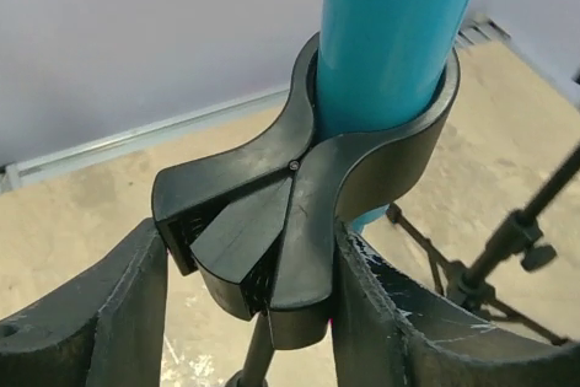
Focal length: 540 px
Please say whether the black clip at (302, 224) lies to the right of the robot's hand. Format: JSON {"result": true}
